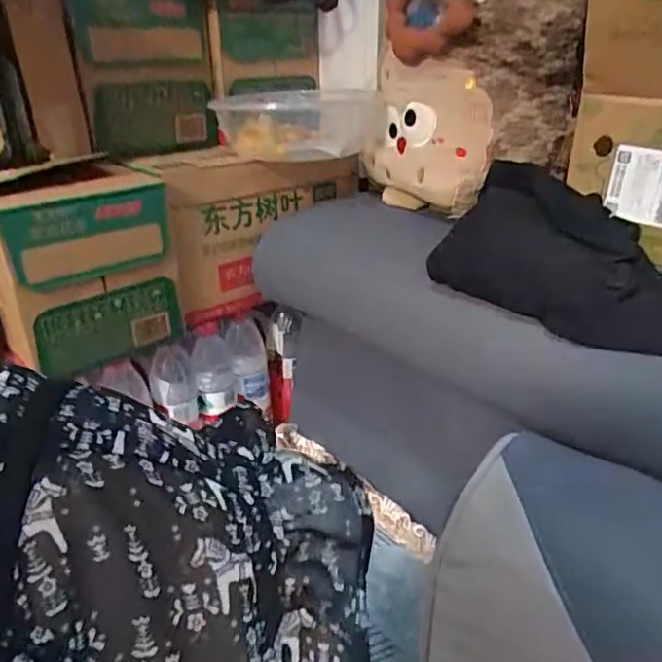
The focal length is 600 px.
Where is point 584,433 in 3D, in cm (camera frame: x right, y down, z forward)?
(24.8, 10.0, 58.2)

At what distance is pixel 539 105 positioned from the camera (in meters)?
0.699

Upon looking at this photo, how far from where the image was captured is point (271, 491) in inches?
7.07

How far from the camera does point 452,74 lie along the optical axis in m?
0.670

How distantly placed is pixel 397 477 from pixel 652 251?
426 millimetres

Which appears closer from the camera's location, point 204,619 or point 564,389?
point 204,619

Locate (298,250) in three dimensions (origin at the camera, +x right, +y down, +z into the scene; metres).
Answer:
(-0.043, -0.105, 0.783)

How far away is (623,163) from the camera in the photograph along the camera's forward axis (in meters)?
0.619

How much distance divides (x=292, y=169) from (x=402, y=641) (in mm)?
580

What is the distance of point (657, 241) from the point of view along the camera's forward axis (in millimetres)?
610

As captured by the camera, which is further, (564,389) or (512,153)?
(512,153)

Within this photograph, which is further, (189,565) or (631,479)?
(631,479)

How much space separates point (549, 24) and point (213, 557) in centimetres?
69.8

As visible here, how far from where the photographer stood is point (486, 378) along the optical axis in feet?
2.103

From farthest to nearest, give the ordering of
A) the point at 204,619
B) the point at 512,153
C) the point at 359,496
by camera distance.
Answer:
1. the point at 512,153
2. the point at 359,496
3. the point at 204,619

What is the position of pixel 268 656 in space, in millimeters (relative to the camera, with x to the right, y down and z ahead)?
(-17, 86, 158)

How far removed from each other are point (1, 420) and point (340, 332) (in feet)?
2.065

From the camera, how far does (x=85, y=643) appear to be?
0.441 feet

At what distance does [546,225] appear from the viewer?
2.128 ft

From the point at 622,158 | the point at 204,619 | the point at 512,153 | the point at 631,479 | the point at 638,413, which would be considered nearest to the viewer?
the point at 204,619

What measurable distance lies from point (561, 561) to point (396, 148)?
0.513 m

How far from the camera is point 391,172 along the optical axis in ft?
2.590

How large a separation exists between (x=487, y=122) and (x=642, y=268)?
0.788 feet
